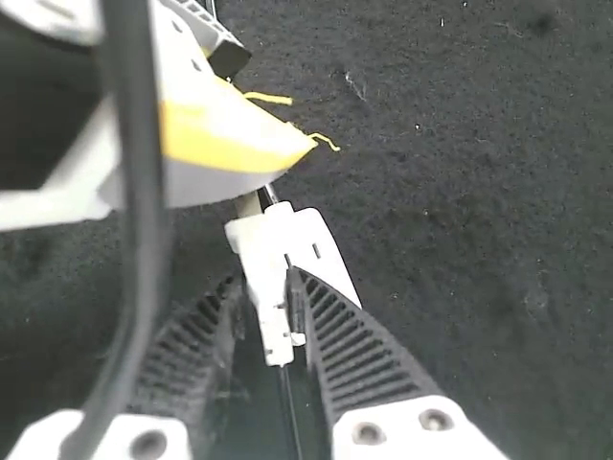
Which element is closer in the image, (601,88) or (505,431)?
(505,431)

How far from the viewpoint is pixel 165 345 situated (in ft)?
0.303

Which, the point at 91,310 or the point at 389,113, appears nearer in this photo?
the point at 91,310

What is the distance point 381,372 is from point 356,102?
0.153m

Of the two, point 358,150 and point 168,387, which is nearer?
point 168,387

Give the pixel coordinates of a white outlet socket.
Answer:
(288, 241)

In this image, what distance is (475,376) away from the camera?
0.185 m

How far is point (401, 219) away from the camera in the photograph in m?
0.199

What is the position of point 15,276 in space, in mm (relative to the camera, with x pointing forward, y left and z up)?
(170, 111, -21)

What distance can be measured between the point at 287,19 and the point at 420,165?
9.8cm

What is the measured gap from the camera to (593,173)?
0.221m

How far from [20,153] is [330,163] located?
0.477 feet

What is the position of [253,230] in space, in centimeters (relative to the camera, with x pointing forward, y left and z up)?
(12.9, 1.4, -0.2)

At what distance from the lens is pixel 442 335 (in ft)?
0.615

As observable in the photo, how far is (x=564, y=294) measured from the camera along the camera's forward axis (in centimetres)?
20.1

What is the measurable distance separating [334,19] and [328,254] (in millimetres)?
133

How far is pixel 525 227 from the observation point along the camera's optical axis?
0.207 meters

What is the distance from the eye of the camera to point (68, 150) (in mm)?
73
